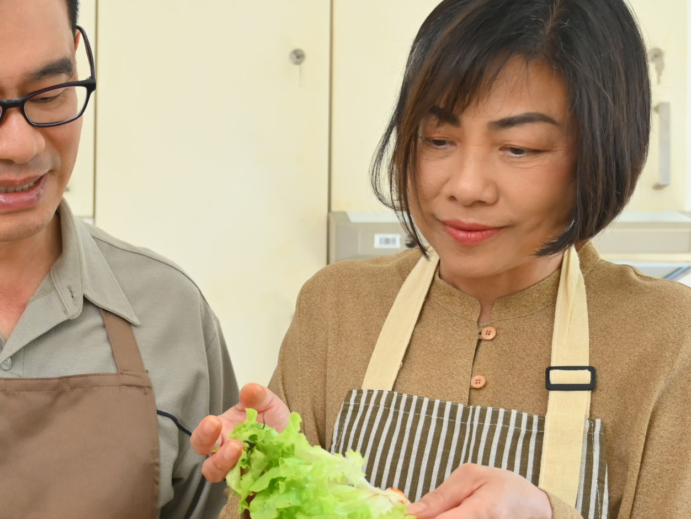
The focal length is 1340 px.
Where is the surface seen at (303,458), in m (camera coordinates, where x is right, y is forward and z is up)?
(-0.04, 1.10, -0.16)

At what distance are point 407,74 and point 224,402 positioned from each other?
0.50m

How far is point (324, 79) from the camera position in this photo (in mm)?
3301

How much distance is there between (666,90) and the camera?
11.1 ft

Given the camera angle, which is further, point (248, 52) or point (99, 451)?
point (248, 52)

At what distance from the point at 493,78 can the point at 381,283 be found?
0.32m

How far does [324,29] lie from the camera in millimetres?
3303

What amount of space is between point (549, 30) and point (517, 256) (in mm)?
216

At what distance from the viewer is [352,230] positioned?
10.4 ft

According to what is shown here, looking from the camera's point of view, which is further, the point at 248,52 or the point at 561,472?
the point at 248,52

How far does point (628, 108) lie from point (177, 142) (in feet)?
6.81

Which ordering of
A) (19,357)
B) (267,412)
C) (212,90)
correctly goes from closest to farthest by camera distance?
(267,412), (19,357), (212,90)

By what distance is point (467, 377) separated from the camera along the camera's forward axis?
1.40m

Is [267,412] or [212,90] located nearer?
[267,412]

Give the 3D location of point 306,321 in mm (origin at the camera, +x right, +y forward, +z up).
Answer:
(-46, 1516, -70)

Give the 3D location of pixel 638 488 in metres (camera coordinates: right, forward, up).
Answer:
(0.27, 1.29, -0.21)

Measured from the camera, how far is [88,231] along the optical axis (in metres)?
1.59

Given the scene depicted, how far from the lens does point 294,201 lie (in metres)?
3.28

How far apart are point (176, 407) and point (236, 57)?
6.17 feet

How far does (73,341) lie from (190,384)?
0.15 meters

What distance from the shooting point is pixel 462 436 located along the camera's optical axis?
54.3 inches

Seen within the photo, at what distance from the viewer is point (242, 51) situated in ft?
10.7

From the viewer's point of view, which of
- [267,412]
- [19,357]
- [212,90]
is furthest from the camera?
[212,90]
